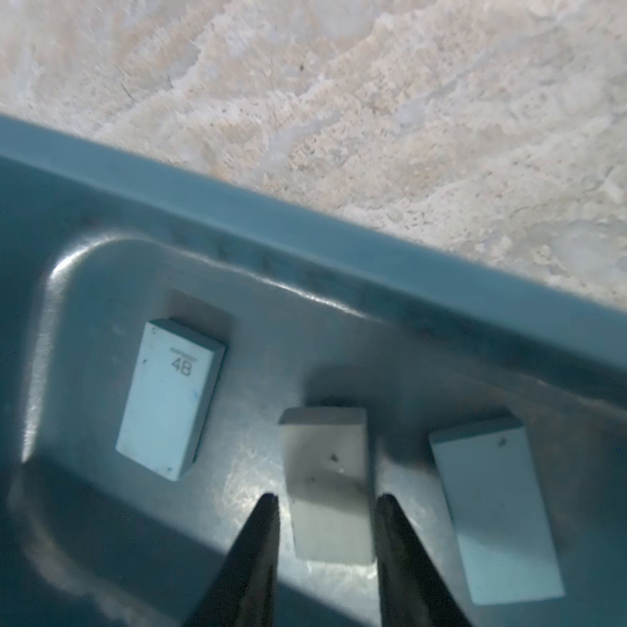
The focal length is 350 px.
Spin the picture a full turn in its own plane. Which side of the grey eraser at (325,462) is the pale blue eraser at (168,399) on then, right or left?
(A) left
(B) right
A
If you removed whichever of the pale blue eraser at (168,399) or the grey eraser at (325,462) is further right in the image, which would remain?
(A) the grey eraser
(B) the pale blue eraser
B
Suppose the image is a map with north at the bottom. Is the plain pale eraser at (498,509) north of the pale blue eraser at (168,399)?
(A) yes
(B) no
A
